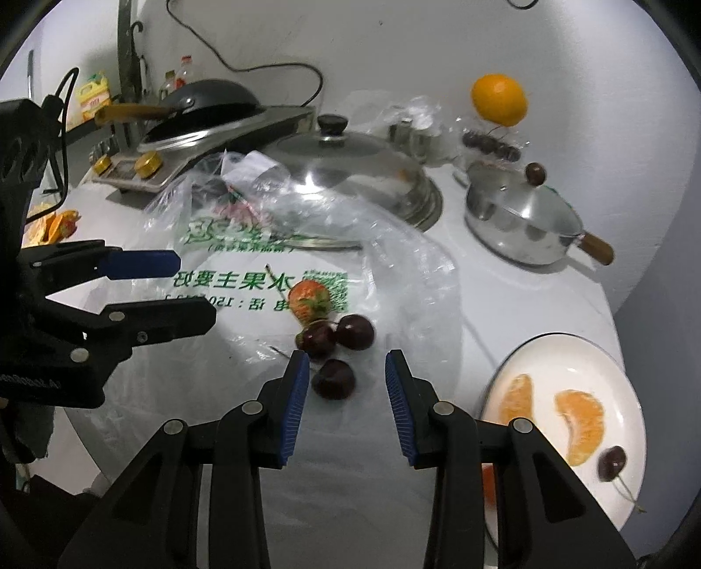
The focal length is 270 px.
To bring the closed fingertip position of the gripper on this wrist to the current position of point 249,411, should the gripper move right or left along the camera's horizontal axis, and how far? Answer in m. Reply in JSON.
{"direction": "left", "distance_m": 0.032}

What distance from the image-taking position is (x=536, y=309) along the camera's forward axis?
0.224 m

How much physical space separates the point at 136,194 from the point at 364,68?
53.4cm

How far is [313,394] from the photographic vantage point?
6.41 inches

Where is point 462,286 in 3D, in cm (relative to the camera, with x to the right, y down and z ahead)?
(11.1, 0.0, 24.2)

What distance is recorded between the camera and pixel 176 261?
6.24 inches

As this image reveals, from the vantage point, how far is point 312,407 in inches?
6.16

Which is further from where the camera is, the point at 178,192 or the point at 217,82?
the point at 217,82

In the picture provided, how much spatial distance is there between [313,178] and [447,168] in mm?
324

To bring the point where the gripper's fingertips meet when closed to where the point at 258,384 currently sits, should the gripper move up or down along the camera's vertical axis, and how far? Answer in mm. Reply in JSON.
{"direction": "down", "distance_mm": 29}

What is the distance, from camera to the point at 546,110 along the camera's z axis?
0.338 meters

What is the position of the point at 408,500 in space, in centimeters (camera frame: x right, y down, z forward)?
(3.6, 12.4, 11.7)

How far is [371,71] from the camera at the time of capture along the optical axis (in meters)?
0.444

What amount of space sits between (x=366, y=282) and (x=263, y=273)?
96 millimetres

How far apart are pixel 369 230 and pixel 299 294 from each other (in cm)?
7.0

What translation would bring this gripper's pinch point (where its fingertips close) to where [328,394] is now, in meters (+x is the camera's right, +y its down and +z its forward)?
(-0.012, 0.028, 0.025)

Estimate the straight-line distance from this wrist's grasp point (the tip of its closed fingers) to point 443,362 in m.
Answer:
0.053

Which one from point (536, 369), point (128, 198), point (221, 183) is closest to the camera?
point (536, 369)

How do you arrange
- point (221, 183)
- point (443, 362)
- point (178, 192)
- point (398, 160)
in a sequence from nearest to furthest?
point (443, 362) < point (178, 192) < point (221, 183) < point (398, 160)

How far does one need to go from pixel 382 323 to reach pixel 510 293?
0.153 metres

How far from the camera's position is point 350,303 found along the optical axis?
221 millimetres

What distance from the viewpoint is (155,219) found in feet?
0.662

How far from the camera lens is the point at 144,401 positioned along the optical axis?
143 millimetres

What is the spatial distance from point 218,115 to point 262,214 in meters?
0.334

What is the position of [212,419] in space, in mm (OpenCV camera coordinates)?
(-87, 86, 144)
